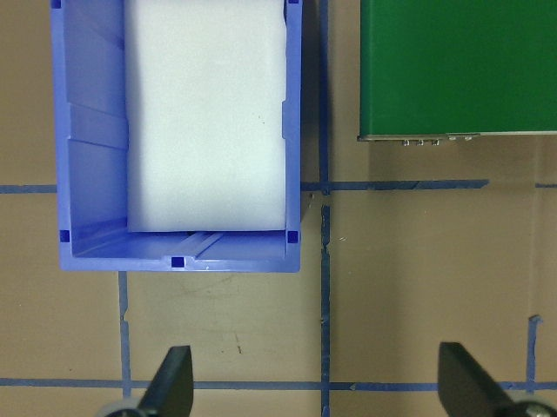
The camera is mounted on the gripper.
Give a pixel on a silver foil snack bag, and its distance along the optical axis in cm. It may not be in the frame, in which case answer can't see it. can't see it
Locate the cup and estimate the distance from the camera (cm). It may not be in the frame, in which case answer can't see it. can't see it
Point to a white liner. It may not be in the frame, in which case answer can't see it. [204, 114]
How far off is pixel [473, 285] from pixel [154, 214] in cm? Around 37 cm.
